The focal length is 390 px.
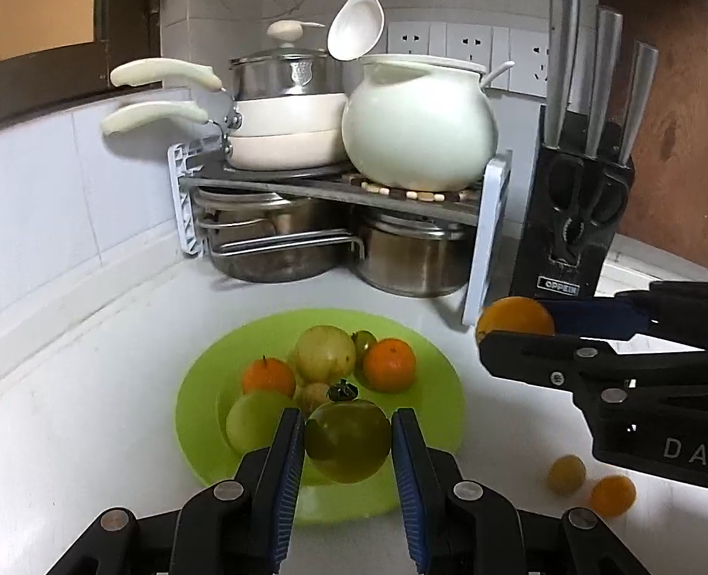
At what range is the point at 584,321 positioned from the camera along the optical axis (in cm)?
14.9

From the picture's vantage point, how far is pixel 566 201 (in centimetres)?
28.7

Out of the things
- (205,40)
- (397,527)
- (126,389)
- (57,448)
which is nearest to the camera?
(397,527)

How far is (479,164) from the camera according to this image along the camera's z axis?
332mm

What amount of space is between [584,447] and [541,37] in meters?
0.47

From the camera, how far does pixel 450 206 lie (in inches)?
13.28

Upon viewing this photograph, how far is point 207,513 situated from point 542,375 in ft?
0.36

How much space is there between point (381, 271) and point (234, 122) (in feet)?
0.81

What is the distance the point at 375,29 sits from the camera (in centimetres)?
36.4

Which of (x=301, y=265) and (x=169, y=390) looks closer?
(x=169, y=390)

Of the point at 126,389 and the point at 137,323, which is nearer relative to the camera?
the point at 126,389

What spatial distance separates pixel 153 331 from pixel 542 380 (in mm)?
381

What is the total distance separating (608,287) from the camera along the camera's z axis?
46.2cm

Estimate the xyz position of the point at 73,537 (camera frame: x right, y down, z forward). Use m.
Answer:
(-0.190, 0.163, 0.166)

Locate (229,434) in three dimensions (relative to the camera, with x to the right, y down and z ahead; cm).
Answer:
(-7.9, 9.2, 22.3)

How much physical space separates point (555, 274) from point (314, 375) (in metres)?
0.24

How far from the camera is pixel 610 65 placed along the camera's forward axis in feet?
0.66

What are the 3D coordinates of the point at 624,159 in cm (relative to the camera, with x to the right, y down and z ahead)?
(21.7, -10.8, 24.3)

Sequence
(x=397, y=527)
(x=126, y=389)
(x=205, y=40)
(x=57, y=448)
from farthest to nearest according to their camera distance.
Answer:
(x=205, y=40), (x=126, y=389), (x=57, y=448), (x=397, y=527)

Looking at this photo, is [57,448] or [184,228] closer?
[57,448]

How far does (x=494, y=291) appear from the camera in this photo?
457 millimetres

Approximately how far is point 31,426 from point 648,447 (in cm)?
41.2

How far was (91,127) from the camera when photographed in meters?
0.35
